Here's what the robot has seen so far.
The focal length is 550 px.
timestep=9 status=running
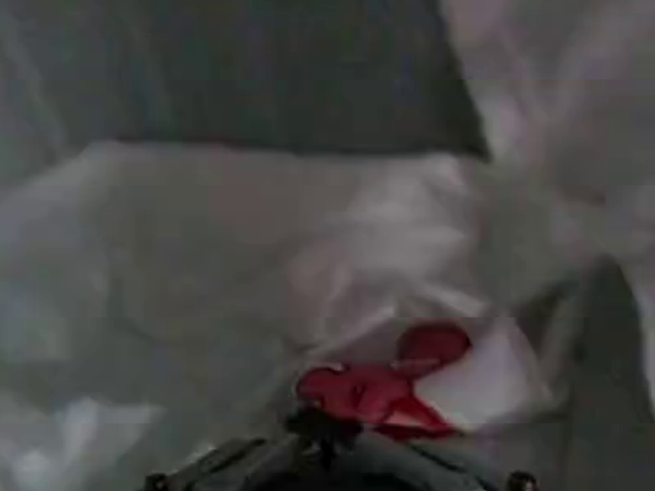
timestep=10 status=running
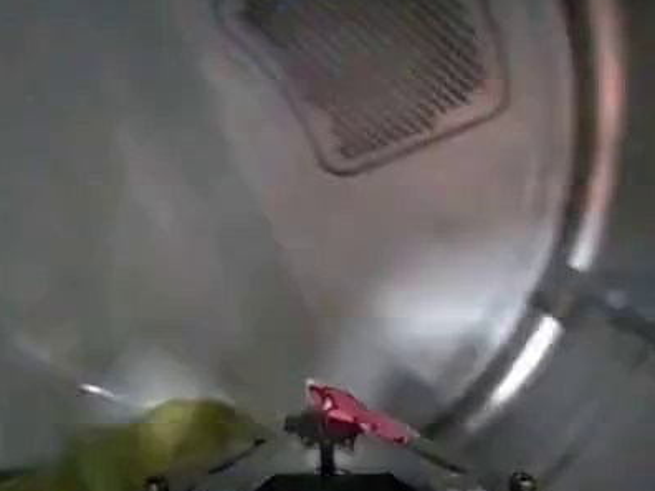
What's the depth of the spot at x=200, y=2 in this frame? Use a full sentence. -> The camera sees the spot at x=200, y=2 at a depth of 34.7 centimeters.
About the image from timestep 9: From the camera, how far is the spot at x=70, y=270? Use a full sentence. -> Relative to the camera, the spot at x=70, y=270 sits at a depth of 26.5 centimeters.
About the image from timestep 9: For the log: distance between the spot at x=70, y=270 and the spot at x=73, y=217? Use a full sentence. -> A straight line from the spot at x=70, y=270 to the spot at x=73, y=217 would be 2.7 centimeters long.
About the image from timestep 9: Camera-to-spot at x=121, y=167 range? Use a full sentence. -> The distance between the lens and the spot at x=121, y=167 is 26.1 centimeters.
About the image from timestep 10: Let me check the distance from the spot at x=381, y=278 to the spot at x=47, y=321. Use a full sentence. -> The 3D distance between the spot at x=381, y=278 and the spot at x=47, y=321 comes to 24.5 centimeters.
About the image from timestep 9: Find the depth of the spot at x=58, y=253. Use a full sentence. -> The distance from the camera to the spot at x=58, y=253 is 26.3 centimeters.
